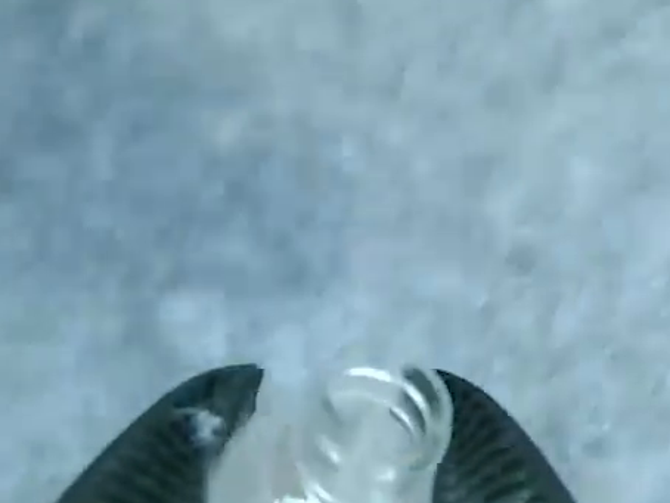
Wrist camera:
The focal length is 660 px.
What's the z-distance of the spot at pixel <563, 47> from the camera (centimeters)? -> It's roughly 14.6 centimeters from the lens.
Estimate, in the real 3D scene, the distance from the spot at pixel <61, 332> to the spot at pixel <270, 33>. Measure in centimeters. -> That's roughly 8.1 centimeters.
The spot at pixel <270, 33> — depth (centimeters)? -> About 14.2 centimeters from the camera.
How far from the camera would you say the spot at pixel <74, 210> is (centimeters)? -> About 14.7 centimeters.
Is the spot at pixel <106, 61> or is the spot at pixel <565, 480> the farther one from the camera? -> The spot at pixel <565, 480> is the more distant one.
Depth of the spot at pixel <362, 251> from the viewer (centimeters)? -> 15.2 centimeters, roughly.
